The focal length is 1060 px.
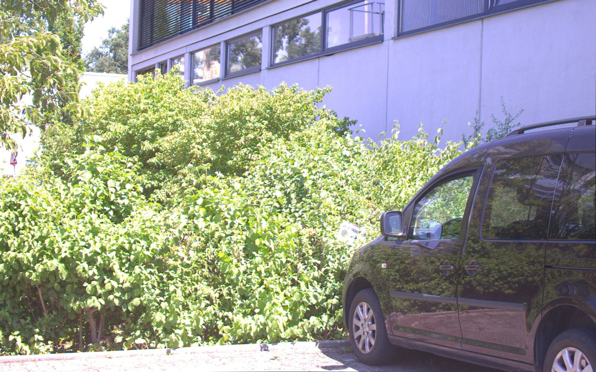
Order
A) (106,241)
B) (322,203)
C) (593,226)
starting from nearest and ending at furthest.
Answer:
(593,226) → (106,241) → (322,203)

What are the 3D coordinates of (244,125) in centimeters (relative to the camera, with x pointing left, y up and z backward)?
(80, 87, -1640)

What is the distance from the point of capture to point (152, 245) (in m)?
8.76

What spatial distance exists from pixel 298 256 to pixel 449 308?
238 cm

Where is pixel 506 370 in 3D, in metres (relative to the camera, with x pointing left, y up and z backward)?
(-1.34, -1.19, -6.75)

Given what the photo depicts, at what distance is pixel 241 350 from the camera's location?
350 inches

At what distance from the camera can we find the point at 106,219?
8.99 meters

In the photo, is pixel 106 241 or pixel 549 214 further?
pixel 106 241

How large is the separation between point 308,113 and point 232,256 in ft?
26.3

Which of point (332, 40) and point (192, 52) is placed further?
point (192, 52)

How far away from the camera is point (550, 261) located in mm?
6420

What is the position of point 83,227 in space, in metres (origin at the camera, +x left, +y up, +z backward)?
(1.71, -0.36, -8.56)

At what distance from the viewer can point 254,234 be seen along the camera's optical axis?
959 cm

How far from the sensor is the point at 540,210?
657 centimetres

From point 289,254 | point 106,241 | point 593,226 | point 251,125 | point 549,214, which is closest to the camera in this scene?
point 593,226

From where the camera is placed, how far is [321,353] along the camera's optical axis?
9074 mm

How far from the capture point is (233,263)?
925 centimetres

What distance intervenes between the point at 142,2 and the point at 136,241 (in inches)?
1034

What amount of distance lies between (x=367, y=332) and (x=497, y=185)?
2.18 metres

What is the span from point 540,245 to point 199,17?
2345cm

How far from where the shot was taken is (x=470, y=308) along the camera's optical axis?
23.2ft

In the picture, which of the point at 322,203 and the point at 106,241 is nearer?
the point at 106,241

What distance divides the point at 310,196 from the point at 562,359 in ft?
20.7
